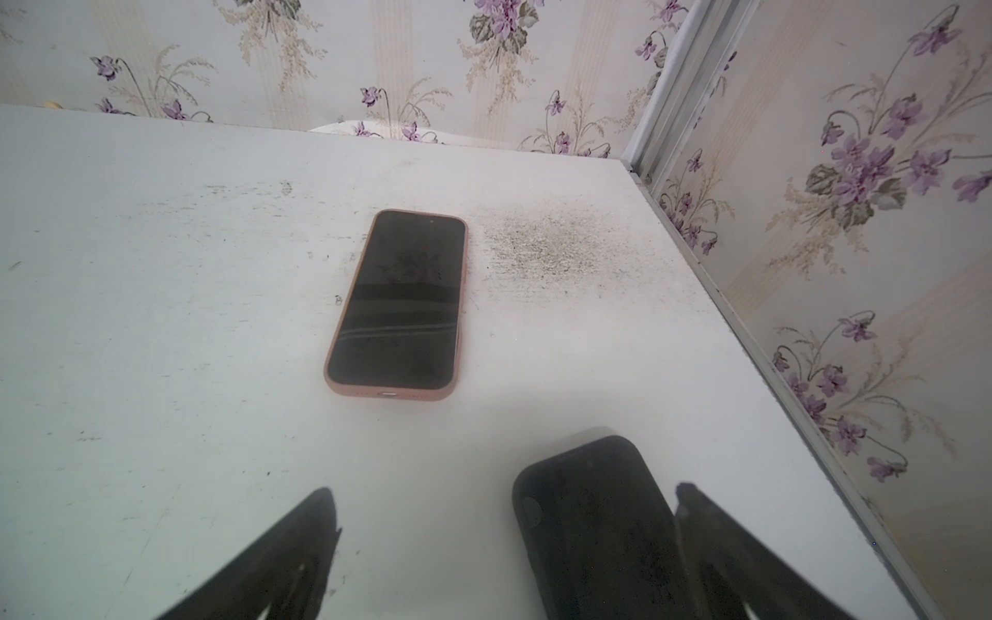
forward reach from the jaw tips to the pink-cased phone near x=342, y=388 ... 9 centimeters
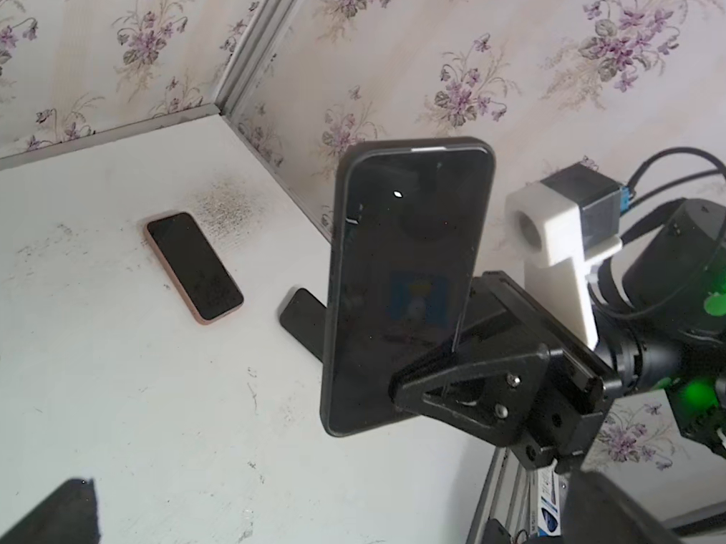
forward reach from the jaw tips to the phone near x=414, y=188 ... 13 centimeters
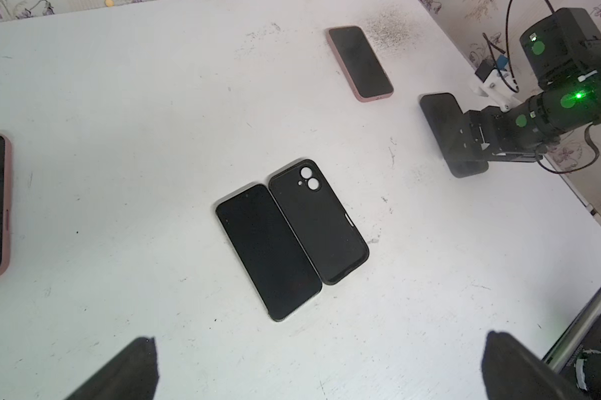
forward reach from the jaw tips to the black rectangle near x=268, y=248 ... 25 centimeters
